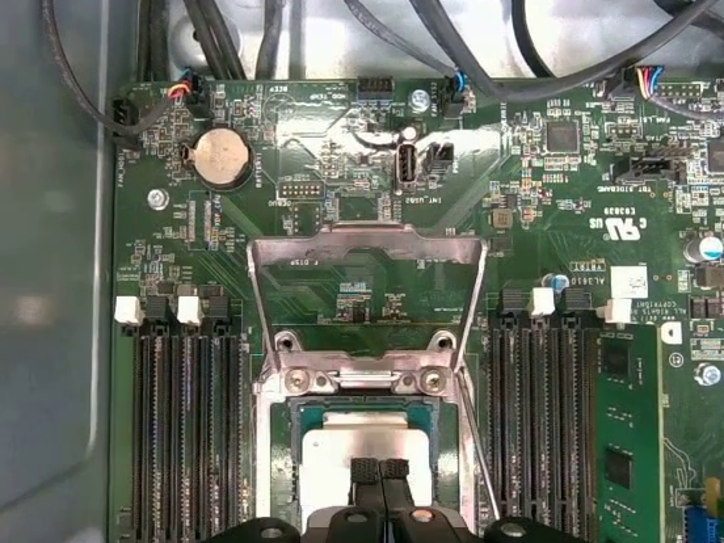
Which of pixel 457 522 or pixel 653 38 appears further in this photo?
pixel 653 38

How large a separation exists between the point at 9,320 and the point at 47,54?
7.9 centimetres

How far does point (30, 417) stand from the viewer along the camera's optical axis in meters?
0.140

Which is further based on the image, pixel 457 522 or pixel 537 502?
pixel 537 502

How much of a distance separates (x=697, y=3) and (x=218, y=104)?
0.167 m

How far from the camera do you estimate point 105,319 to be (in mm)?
180

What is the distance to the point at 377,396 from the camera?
177 mm

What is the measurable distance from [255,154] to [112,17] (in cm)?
7.3

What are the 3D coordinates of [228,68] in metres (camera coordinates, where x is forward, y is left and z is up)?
(0.202, 0.052, 0.079)

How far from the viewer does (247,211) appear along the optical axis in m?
0.186

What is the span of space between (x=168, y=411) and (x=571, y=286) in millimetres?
148

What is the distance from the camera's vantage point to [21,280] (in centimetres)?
13.8

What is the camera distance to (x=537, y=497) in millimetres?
178

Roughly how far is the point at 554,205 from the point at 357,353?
0.088 meters

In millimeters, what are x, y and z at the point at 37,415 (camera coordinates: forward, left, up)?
(144, 92, -41)

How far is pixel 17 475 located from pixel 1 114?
0.095 m

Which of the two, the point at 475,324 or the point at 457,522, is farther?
the point at 475,324

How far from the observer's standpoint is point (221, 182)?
181 millimetres

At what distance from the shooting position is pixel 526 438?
179 millimetres

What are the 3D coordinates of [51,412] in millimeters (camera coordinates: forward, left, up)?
(150, 92, -42)

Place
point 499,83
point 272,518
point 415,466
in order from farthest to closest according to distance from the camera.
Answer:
1. point 499,83
2. point 415,466
3. point 272,518

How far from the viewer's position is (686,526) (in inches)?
7.08

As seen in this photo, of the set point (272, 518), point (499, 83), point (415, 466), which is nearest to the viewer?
point (272, 518)
